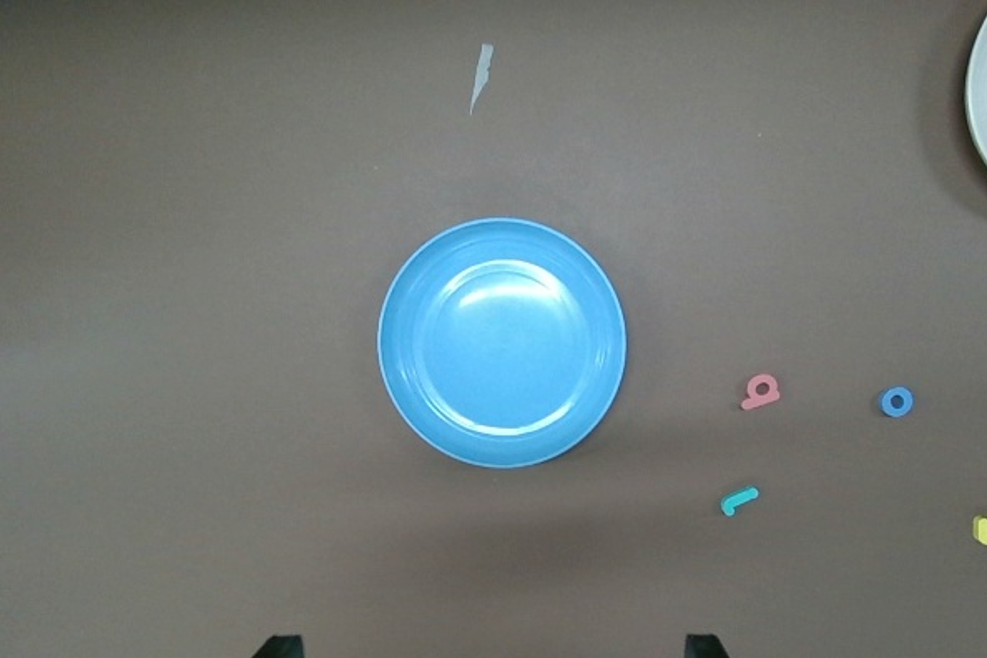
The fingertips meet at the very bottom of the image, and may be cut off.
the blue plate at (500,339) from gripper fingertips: 384 millimeters
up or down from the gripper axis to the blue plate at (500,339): up
